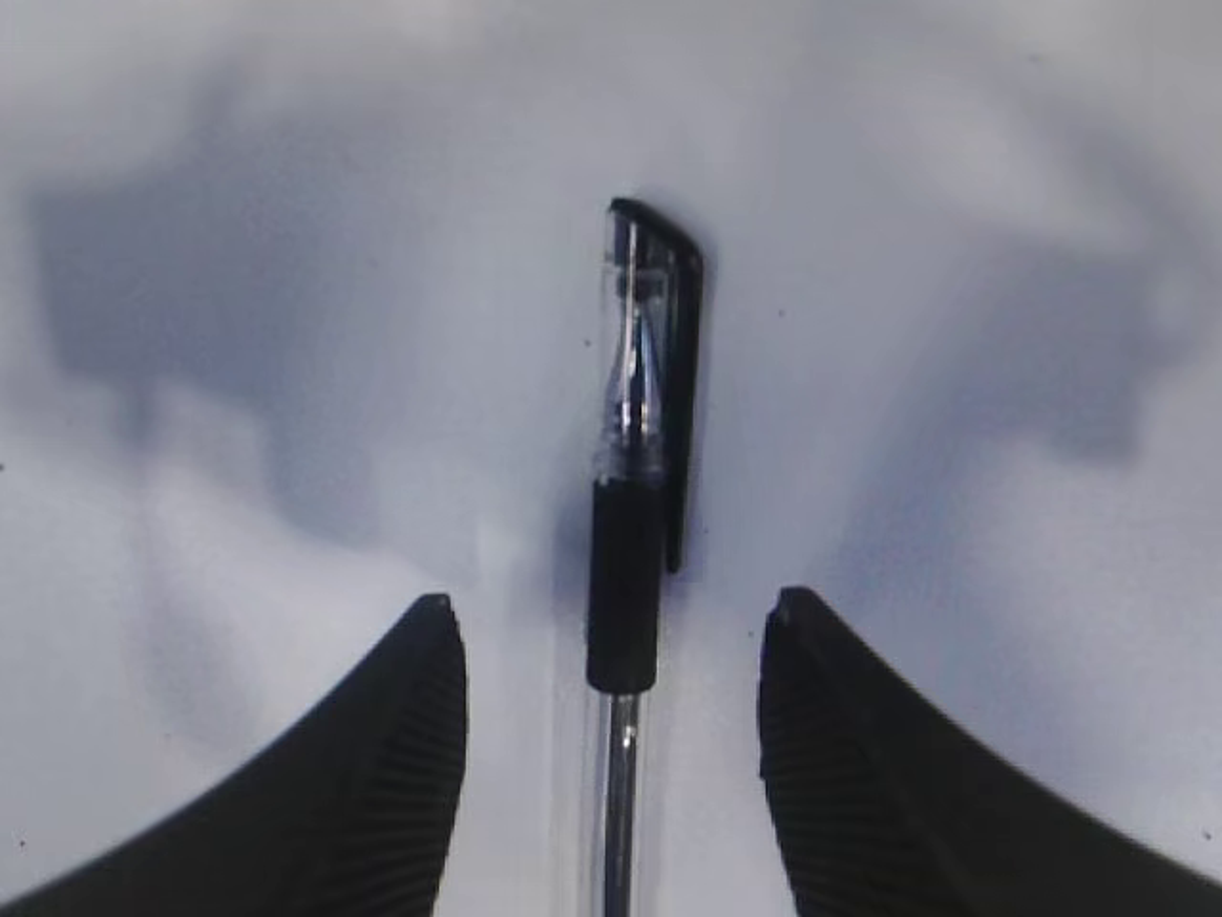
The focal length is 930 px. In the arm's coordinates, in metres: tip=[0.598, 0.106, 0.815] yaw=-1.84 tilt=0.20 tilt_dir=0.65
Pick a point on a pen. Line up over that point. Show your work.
Pen: at (629, 535)
Where the gripper would land: (615, 584)
Gap right in the image ≈ 0.001 m
Gap up in the image ≈ 0.007 m
Image right, in the arm's axes = (cos(yaw), sin(yaw)) = (cos(-1.84), sin(-1.84)) = (-0.266, -0.964)
Image up, in the arm's axes = (-sin(yaw), cos(yaw)) = (0.964, -0.266)
Move = gap right · image right + gap up · image up = 0.001 · (-0.266, -0.964) + 0.007 · (0.964, -0.266) = (0.006, -0.003) m
Target = tip + move = (0.598, 0.106) + (0.006, -0.003) = (0.604, 0.103) m
Distance to move = √(0.006² + (-0.003)²) = 0.007 m
Already lined up (within 0.02 m)? 0.007 < 0.02, so yes
